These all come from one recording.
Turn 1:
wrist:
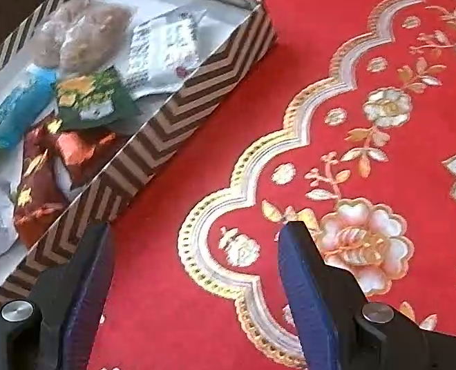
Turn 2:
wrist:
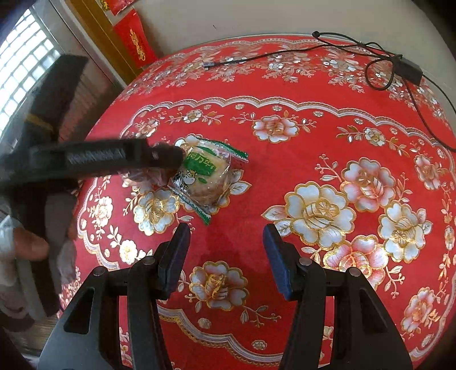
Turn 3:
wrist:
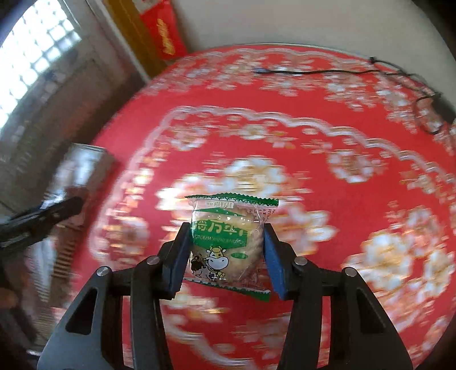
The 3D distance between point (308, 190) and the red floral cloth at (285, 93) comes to 155 mm.
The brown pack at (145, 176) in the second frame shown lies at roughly 175 mm from the camera.
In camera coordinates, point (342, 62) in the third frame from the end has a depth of 249 mm.
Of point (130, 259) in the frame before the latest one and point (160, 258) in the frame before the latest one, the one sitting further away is point (130, 259) in the frame before the latest one.
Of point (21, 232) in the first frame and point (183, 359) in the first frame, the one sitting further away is point (21, 232) in the first frame.
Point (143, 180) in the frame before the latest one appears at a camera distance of 180 mm.
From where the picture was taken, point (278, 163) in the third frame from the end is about 232 mm away.
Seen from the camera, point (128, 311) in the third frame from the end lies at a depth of 221 mm.
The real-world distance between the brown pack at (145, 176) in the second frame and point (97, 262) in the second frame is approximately 144 mm.
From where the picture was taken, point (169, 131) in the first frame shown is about 242 mm away.
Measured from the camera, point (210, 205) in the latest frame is 112 mm away.
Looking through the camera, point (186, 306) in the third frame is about 124 mm away.
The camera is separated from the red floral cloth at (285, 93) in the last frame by 218 mm.
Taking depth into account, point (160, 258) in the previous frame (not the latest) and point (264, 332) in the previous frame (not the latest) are 100 mm apart.
